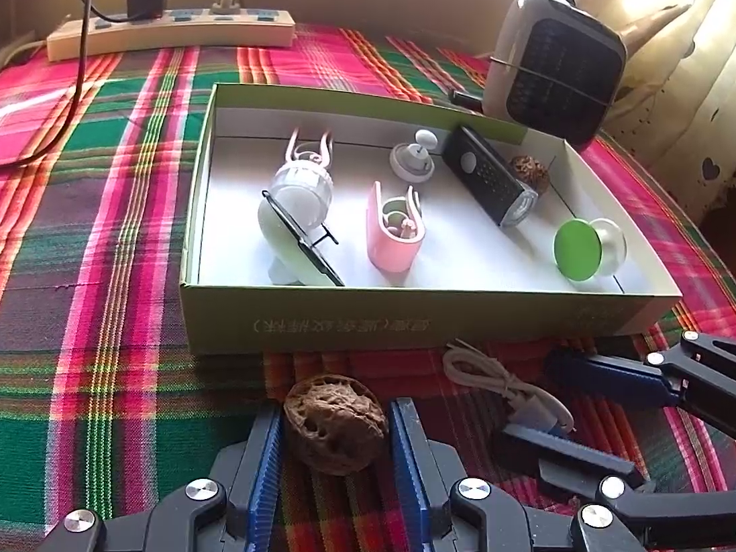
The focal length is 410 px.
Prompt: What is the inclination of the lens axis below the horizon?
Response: 45 degrees

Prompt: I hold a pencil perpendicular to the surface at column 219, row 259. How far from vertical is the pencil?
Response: 2 degrees

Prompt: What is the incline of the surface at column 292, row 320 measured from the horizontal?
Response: 90 degrees

